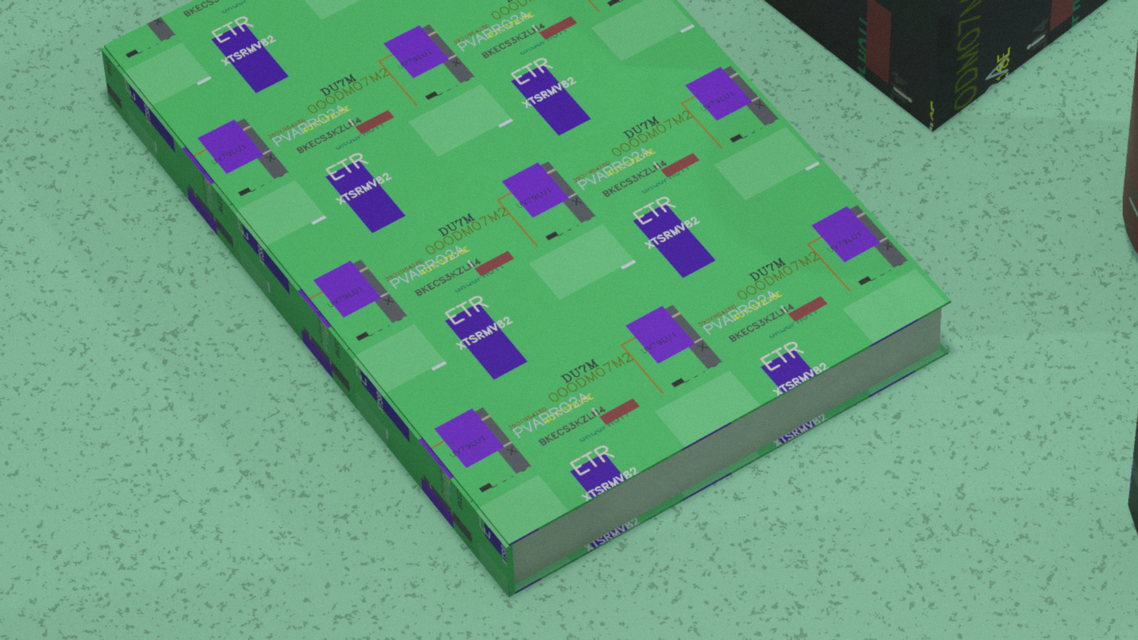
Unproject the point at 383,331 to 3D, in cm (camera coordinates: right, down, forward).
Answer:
(-5.0, 0.3, 138.5)

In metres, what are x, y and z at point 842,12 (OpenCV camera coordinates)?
(0.077, -0.087, 1.454)

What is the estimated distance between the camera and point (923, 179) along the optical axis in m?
1.444

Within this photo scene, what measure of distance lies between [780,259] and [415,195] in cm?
10.2

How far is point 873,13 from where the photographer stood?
4.728 feet

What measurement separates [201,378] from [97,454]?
3.7 cm

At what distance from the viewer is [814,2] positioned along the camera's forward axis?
57.60 inches

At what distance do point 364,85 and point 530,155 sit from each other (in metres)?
0.053

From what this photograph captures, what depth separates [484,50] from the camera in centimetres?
144.6

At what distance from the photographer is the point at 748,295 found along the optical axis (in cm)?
139.0

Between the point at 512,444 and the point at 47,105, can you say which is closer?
the point at 512,444

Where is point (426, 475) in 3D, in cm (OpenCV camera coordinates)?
(-3.8, 4.1, 137.3)

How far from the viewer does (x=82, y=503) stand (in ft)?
4.533

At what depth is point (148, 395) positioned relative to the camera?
1.404 metres

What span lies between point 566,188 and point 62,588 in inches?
7.01

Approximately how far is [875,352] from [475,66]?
0.478 ft

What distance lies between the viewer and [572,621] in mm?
1354

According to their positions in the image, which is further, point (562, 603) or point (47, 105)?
point (47, 105)

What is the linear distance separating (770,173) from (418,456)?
130 mm

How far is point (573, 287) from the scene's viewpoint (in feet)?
4.570
